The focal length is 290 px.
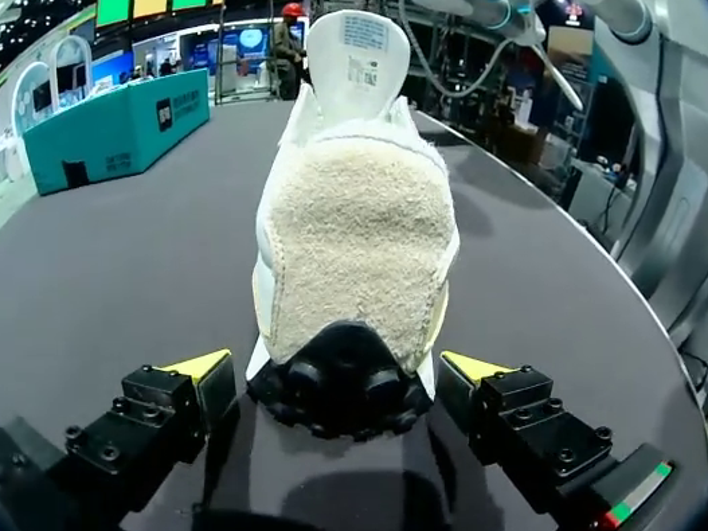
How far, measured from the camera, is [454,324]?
0.171 metres

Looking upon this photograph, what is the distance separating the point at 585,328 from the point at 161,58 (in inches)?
261.69

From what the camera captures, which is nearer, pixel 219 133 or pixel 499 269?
pixel 499 269

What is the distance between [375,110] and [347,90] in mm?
25

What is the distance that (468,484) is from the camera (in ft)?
0.315

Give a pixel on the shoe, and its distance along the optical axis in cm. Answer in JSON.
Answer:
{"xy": [352, 235], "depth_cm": 8.0}

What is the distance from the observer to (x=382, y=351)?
81 mm

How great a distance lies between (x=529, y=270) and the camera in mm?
218

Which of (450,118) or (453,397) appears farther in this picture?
(450,118)

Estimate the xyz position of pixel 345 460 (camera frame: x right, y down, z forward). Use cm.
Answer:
(-0.3, 8.8, 10.7)

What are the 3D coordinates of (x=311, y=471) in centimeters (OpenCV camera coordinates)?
(-1.9, 9.1, 10.1)

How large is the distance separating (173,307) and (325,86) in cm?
18.0

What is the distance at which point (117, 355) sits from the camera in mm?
124

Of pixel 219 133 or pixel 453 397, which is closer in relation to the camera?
pixel 453 397

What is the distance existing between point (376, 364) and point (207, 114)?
28.40 inches

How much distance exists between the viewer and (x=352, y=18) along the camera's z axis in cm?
12.6

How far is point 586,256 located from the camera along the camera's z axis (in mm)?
249

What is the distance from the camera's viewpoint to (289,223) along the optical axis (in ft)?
0.259
